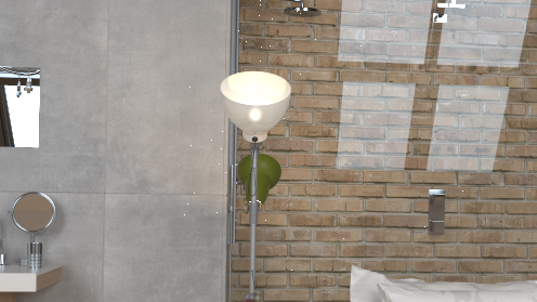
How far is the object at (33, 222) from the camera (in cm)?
444.9
